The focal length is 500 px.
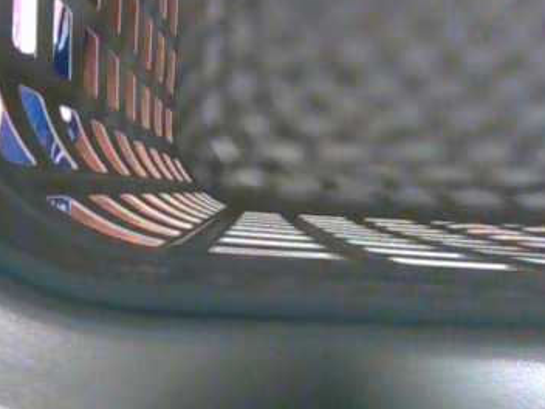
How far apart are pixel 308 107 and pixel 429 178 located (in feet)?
0.272

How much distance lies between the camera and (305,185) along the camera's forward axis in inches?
12.26

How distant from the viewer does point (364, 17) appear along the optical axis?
0.318 m

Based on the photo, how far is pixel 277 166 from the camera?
1.020ft

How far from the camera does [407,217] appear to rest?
313mm

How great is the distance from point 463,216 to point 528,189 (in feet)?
0.132

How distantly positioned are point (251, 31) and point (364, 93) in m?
0.079

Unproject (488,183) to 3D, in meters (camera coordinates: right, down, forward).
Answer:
(0.125, -0.012, 0.317)

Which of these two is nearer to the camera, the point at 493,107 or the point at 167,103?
the point at 167,103

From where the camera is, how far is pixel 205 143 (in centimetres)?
30.8

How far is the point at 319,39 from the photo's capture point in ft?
1.038

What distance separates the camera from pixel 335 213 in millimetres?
311

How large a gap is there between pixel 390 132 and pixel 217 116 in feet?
0.343

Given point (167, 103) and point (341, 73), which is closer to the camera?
point (167, 103)

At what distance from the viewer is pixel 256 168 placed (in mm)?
310

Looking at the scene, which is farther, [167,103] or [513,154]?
[513,154]

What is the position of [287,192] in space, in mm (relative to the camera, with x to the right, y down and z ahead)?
(8, -7, 310)

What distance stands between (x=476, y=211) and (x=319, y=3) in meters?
0.155

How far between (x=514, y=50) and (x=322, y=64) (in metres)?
0.112

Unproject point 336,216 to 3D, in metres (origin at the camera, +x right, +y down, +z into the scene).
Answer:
(0.037, 0.007, 0.311)

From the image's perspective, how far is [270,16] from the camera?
1.033 ft
